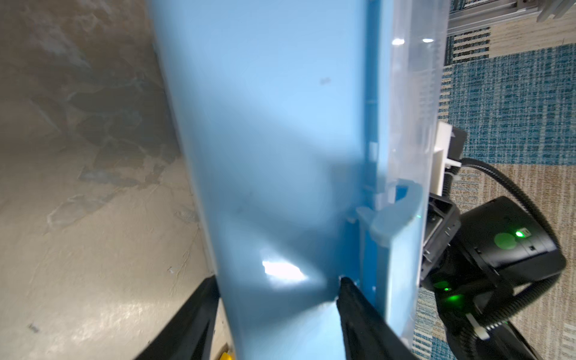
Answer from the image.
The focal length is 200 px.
more remote of the spot at (500, 330) and the spot at (118, 258): The spot at (500, 330).
more remote of the spot at (79, 69) and the spot at (516, 332): The spot at (516, 332).
the spot at (131, 297) depth (from camera): 6.1 inches.
line length the spot at (500, 330) to the spot at (114, 288): 13.1 inches.
the spot at (124, 18) camera range: 5.5 inches.
the spot at (114, 288) distance from lens: 5.7 inches.
direct distance the spot at (131, 297)–the spot at (124, 18): 7.5 inches.
